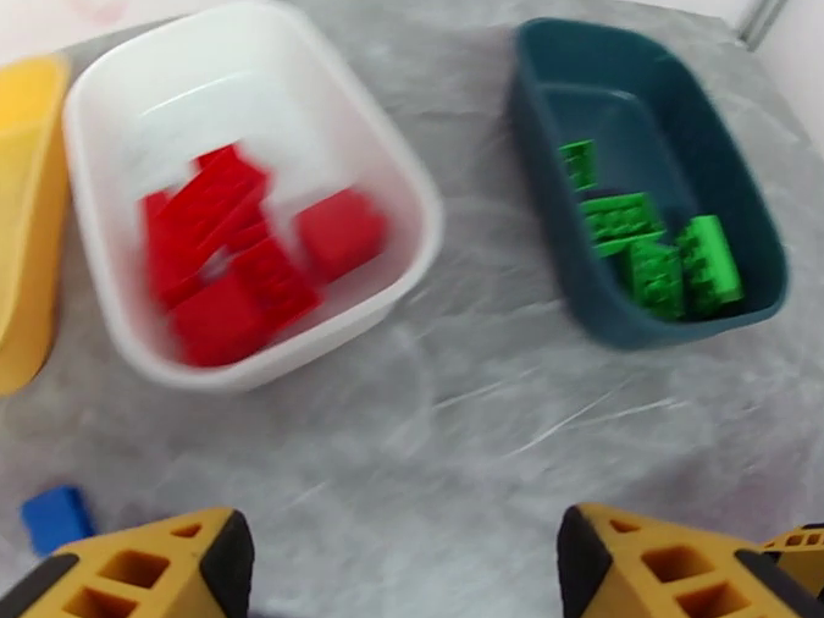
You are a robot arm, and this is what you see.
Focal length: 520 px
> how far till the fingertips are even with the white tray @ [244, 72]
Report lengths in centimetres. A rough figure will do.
Roughly 32 centimetres ahead of the tips.
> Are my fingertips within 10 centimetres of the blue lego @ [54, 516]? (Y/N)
N
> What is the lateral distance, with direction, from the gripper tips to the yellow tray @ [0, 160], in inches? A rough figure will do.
13 inches left, roughly.
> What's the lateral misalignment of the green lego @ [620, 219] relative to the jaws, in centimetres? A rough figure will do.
14 centimetres right, more or less.
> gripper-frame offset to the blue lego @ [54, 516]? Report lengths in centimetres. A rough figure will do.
Move 19 centimetres left, 12 centimetres down and 6 centimetres forward.
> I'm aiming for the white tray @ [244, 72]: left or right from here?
Going by the photo, left.
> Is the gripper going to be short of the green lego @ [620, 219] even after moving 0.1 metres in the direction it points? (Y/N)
Y
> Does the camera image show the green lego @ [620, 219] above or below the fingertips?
In the camera image, the green lego @ [620, 219] is above the fingertips.
